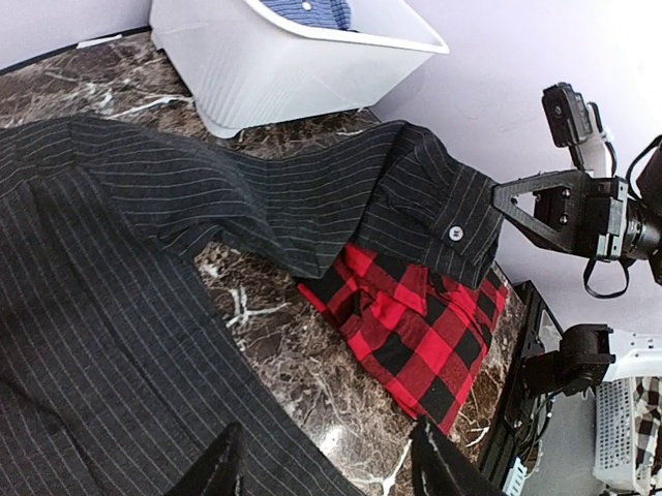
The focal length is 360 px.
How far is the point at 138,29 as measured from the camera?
1.262 ft

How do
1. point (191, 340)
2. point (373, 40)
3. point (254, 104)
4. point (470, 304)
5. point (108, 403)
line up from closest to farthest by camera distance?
point (108, 403) < point (191, 340) < point (373, 40) < point (254, 104) < point (470, 304)

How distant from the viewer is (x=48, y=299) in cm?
20.9

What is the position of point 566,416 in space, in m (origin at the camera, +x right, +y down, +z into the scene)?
(0.463, 0.318, 0.510)

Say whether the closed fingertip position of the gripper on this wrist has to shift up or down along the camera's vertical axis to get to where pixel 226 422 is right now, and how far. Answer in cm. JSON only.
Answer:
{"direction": "down", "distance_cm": 8.1}

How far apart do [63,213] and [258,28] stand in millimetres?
212

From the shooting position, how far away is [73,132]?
0.864 feet

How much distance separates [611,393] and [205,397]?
835 millimetres

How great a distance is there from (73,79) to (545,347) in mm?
817

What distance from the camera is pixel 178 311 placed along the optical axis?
26.6cm

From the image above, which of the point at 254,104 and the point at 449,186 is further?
the point at 254,104

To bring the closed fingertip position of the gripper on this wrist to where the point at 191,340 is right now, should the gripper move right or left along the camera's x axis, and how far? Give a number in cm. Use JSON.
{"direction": "left", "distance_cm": 10.5}

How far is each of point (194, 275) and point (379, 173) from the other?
7.56 inches

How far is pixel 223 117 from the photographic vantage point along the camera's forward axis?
330 mm

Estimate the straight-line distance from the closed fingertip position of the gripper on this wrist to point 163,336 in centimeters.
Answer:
20.1

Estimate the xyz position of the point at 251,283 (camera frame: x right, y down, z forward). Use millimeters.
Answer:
(-63, 31, 315)

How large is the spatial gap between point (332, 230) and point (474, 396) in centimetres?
28.8

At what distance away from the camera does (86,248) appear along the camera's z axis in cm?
23.9

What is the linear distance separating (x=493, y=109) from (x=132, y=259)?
548mm

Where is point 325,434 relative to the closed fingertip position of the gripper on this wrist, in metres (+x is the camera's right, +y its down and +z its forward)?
(0.000, 0.111, 0.195)

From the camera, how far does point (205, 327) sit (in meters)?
0.270

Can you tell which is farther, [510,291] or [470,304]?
[510,291]

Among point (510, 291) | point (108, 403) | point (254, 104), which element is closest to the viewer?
point (108, 403)

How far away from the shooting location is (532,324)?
1.829 ft

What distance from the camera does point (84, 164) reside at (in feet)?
0.850

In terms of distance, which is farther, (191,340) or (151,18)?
(151,18)

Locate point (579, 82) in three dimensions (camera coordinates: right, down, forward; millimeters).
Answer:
(387, -251, 394)
